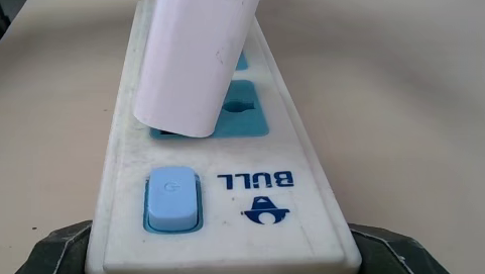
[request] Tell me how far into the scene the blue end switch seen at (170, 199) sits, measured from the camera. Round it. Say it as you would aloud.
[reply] Nine centimetres
